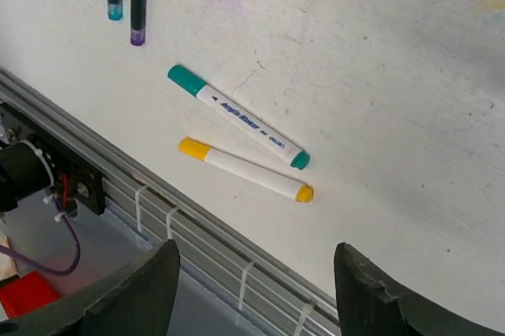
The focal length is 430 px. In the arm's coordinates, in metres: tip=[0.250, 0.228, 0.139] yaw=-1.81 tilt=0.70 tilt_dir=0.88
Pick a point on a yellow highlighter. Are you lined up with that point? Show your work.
Yellow highlighter: pixel (296, 190)
Going straight down, the gripper lands at: (404, 128)
Offset right in the picture ~ -0.062 m
Offset up in the picture ~ -0.061 m
Picture right, in the arm's axes = (cos(yaw), sin(yaw)) = (cos(-1.81), sin(-1.81)) = (-0.237, -0.972)
Picture up, in the arm's axes = (-sin(yaw), cos(yaw)) = (0.972, -0.237)
Move = offset right * picture right + offset up * picture up = -0.062 * (-0.237, -0.972) + (-0.061) * (0.972, -0.237) = (-0.045, 0.075) m
Target = tip + move = (0.250, 0.228) + (-0.045, 0.075) = (0.205, 0.303) m
Distance to move = sqrt((-0.045)**2 + 0.075**2) = 0.087 m
Lined up (within 0.02 m)? 0.087 >= 0.02, so no
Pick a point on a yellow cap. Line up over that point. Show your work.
Yellow cap: pixel (189, 146)
Going straight down, the gripper lands at: (404, 128)
Offset right in the picture ~ -0.166 m
Offset up in the picture ~ -0.060 m
Picture right, in the arm's axes = (cos(yaw), sin(yaw)) = (cos(-1.81), sin(-1.81)) = (-0.237, -0.972)
Picture up, in the arm's axes = (-sin(yaw), cos(yaw)) = (0.972, -0.237)
Move = offset right * picture right + offset up * picture up = -0.166 * (-0.237, -0.972) + (-0.060) * (0.972, -0.237) = (-0.019, 0.176) m
Target = tip + move = (0.250, 0.228) + (-0.019, 0.176) = (0.231, 0.404) m
Distance to move = sqrt((-0.019)**2 + 0.176**2) = 0.177 m
Lined up to begin with (within 0.02 m)? 0.177 >= 0.02, so no
